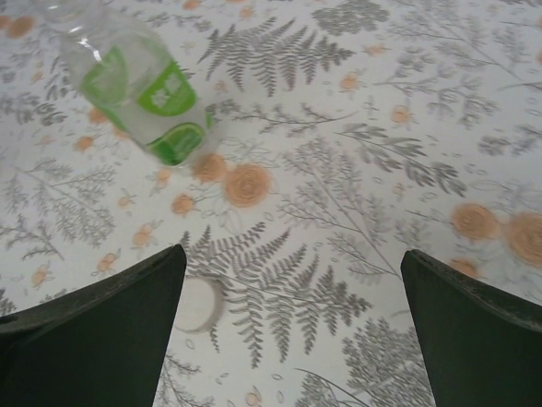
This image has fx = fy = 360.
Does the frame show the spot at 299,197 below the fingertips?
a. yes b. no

b

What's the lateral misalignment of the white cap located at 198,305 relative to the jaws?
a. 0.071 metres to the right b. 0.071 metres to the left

b

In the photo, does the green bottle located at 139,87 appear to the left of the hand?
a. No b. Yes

b

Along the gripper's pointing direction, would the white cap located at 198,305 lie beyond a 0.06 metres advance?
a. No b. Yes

a

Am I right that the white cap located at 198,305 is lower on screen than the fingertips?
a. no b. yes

b

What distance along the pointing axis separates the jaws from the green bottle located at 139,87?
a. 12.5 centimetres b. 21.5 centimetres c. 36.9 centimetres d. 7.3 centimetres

a

